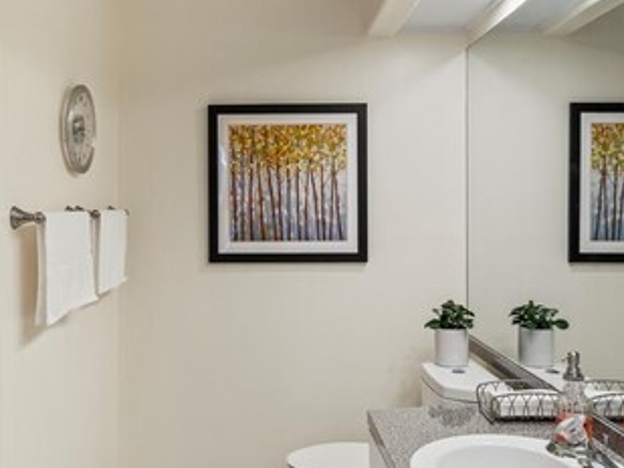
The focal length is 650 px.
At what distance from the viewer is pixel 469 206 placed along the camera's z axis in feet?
9.71

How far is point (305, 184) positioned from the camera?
294cm

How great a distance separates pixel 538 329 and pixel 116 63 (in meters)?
2.06

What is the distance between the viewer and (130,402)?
2996mm

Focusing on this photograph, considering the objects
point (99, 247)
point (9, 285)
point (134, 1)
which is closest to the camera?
point (9, 285)

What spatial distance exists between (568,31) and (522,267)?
837 mm

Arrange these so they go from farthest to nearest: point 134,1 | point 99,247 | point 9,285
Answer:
point 134,1 > point 99,247 > point 9,285

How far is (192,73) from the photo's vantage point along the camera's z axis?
2913 mm

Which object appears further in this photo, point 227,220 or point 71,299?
point 227,220

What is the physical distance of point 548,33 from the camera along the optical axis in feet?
6.91

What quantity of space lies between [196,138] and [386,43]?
96cm

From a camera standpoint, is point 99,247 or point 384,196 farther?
point 384,196

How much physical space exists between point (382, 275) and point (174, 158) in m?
1.09

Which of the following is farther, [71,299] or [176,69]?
[176,69]

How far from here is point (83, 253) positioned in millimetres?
2101

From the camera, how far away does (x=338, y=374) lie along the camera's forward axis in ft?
9.94

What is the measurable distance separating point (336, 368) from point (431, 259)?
657 mm

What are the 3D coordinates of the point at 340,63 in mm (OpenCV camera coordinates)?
(123, -778, 2944)

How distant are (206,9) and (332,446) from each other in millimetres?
1976

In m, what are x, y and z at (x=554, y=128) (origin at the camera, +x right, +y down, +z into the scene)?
(0.75, -0.33, 2.09)

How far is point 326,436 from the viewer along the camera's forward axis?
3.04m

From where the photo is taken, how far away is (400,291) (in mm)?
3020

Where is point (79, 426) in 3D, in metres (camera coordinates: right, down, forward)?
(-0.87, 0.72, 2.41)
